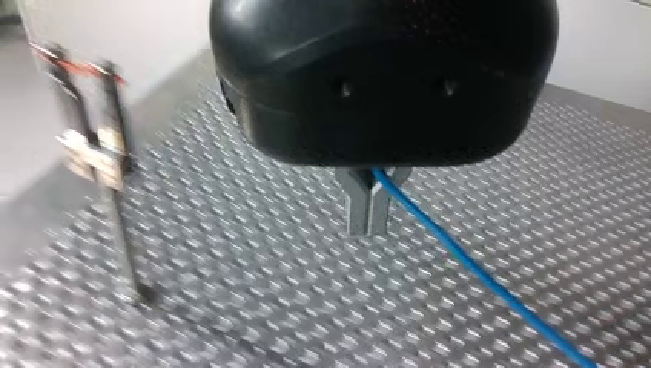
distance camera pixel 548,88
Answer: About 0.64 meters from the camera.
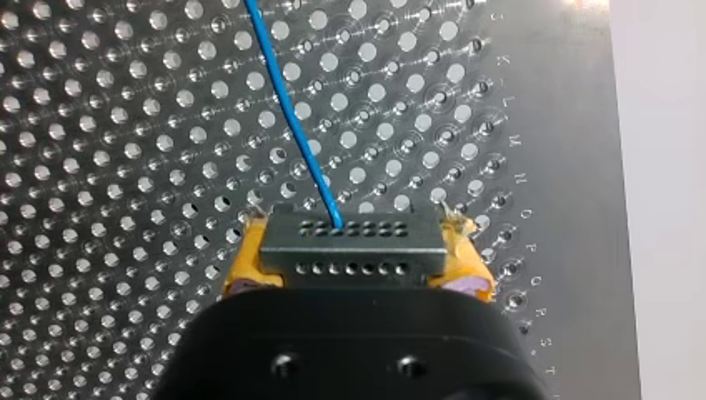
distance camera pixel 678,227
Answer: About 0.29 meters from the camera.
